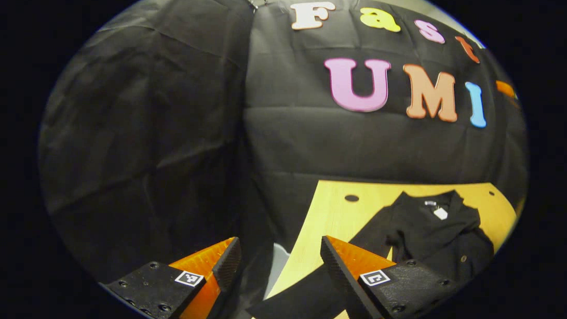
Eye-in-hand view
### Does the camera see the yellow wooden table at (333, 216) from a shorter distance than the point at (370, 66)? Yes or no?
Yes

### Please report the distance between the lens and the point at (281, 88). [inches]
28.8 inches

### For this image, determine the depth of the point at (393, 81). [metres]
0.542 metres

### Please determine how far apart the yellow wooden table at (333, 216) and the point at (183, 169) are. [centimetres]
45.5 centimetres

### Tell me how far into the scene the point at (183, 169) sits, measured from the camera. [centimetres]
40.8 centimetres

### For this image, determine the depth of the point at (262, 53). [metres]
0.718 metres

